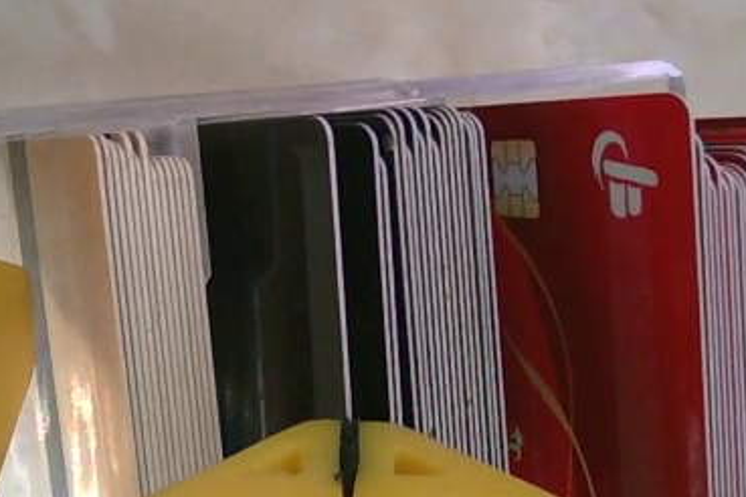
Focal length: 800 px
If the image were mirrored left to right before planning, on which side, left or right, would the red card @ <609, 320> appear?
left
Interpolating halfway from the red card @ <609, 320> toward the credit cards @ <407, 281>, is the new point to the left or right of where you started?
left
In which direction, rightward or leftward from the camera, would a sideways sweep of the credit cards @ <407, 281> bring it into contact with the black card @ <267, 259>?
leftward
